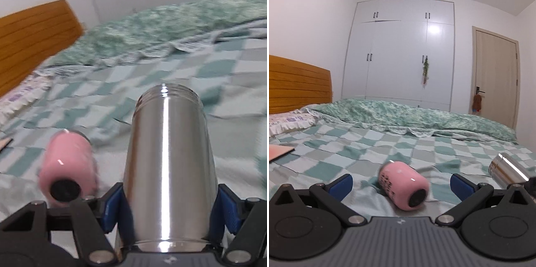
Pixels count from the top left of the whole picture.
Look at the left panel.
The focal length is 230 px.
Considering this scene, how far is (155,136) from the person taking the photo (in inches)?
5.14

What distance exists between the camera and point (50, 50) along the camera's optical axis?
1.667 meters

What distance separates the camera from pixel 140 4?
199.3 cm

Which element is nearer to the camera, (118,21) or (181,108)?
(181,108)

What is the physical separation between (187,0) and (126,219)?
210.7 cm

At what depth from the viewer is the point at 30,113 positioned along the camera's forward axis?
0.881m

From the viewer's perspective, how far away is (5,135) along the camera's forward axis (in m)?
0.787

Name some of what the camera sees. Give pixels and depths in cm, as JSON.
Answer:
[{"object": "shiny steel cylindrical cup", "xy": [169, 166], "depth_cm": 11.5}]

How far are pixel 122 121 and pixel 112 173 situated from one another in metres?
0.149

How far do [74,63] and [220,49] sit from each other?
30.67 inches

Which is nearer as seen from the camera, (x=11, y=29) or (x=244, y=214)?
(x=244, y=214)

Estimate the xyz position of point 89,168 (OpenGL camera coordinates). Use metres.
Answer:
(-0.061, -0.047, -0.312)

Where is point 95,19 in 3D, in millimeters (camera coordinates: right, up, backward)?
(-439, 1173, -2225)

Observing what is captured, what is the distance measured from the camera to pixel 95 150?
433 mm

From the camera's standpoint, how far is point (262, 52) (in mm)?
552

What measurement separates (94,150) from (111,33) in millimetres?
886

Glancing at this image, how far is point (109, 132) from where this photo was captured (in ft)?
1.502

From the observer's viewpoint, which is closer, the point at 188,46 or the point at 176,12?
the point at 188,46
